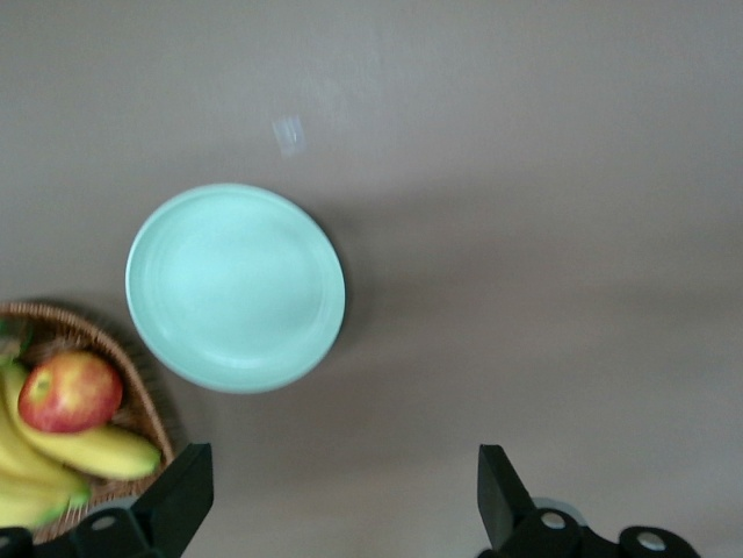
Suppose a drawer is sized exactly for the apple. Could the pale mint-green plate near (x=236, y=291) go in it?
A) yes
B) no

B

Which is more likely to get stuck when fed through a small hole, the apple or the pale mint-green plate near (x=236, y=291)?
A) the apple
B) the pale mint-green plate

B

